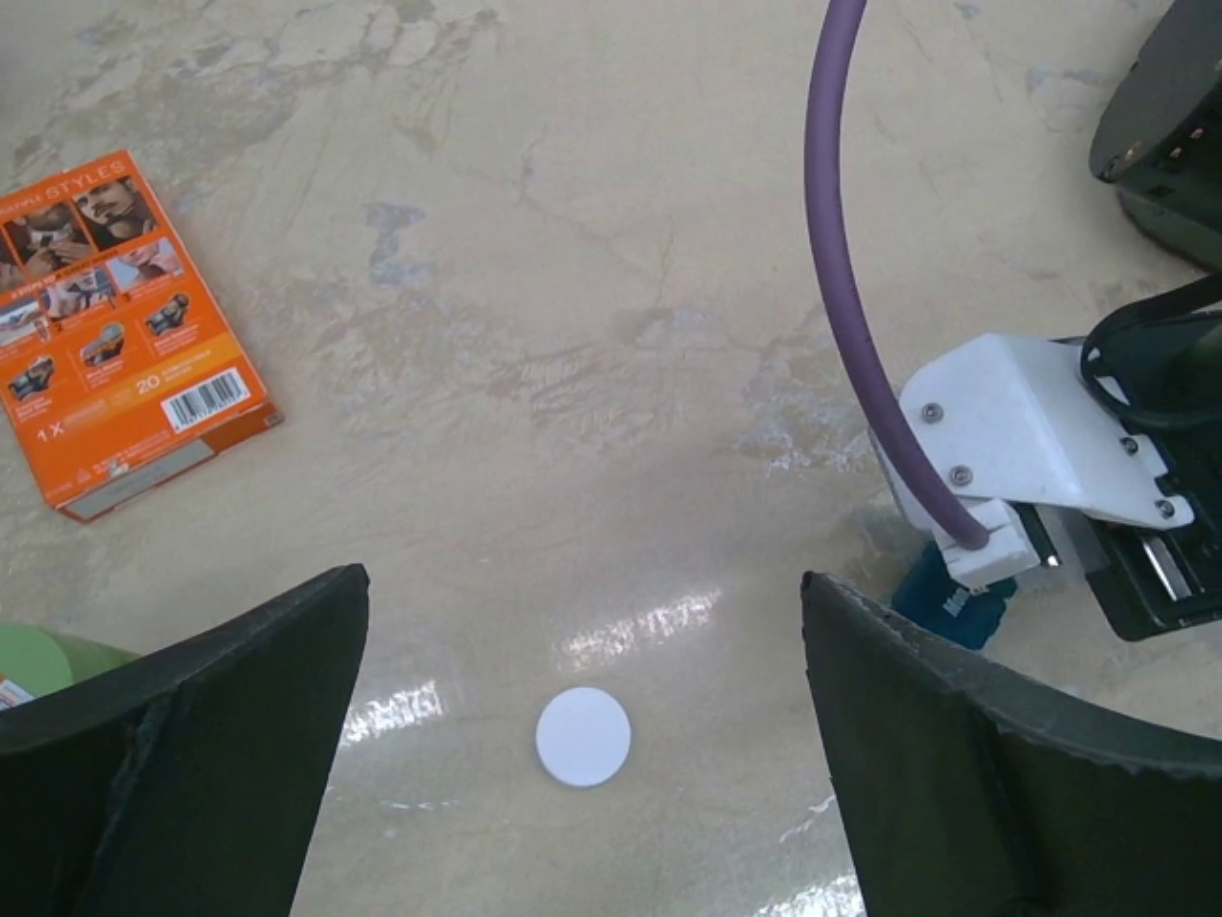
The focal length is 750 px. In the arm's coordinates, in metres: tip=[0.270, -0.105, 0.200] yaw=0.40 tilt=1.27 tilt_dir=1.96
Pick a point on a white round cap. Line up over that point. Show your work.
White round cap: at (583, 736)
Where the gripper would land: (583, 701)
Offset right in the picture ≈ 0.000 m
Offset up in the picture ≈ -0.014 m
Picture right, in the arm's axes = (cos(yaw), sin(yaw)) = (cos(0.40), sin(0.40)) = (0.921, 0.389)
Picture up, in the arm's axes = (-sin(yaw), cos(yaw)) = (-0.389, 0.921)
Move = offset right * picture right + offset up * picture up = 0.000 * (0.921, 0.389) + (-0.014) * (-0.389, 0.921) = (0.005, -0.013) m
Goal = tip + move = (0.270, -0.105) + (0.005, -0.013) = (0.275, -0.118) m
Distance to move = sqrt(0.005^2 + (-0.013)^2) = 0.014 m
Lined up before moving (within 0.02 m)? 0.014 < 0.02, so yes
